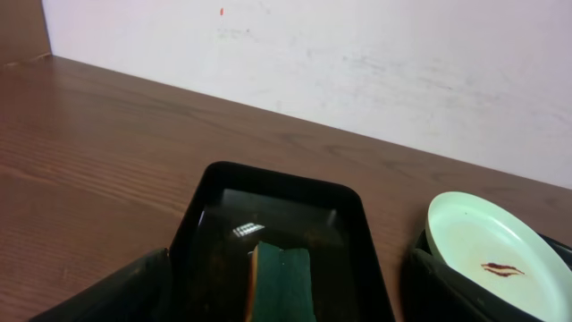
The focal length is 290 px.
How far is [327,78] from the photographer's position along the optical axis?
0.564 meters

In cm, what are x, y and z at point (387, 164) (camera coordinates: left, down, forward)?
(-18.0, 0.5, 53.0)

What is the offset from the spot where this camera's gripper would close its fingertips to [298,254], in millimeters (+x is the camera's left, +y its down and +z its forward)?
(-11, 53, 176)

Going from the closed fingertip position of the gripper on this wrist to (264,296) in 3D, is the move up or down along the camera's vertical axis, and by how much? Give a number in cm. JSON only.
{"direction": "down", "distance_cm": 7.3}

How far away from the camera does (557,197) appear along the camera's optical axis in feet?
1.892

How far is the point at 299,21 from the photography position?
519mm

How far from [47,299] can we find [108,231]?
0.239 ft

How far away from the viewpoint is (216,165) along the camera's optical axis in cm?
34.0

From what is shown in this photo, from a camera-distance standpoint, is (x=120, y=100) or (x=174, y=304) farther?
(x=120, y=100)

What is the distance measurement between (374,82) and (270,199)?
33.2 cm

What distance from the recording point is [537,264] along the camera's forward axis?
0.353 m

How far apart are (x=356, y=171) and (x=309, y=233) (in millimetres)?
182

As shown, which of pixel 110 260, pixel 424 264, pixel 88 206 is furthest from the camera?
pixel 88 206

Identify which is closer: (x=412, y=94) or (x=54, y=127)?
(x=54, y=127)

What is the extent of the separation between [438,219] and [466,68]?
0.320 meters

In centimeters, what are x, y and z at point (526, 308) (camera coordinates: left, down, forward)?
(-25.0, 15.3, 30.1)

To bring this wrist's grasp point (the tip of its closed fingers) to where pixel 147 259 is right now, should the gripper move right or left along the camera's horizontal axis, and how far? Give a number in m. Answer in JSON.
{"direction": "left", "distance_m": 0.039}

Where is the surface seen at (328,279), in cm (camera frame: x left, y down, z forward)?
(-4.0, 11.8, 29.0)

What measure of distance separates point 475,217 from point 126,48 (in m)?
0.691

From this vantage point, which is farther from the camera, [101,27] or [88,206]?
[101,27]

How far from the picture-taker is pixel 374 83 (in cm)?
55.8

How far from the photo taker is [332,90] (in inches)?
22.64

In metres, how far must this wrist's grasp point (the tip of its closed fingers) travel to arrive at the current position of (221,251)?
0.211

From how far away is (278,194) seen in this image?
1.203 feet

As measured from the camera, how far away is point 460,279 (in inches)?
2.76

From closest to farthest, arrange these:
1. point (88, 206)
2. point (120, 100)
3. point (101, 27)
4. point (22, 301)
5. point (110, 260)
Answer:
point (22, 301) → point (110, 260) → point (88, 206) → point (120, 100) → point (101, 27)

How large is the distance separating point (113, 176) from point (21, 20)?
451 mm
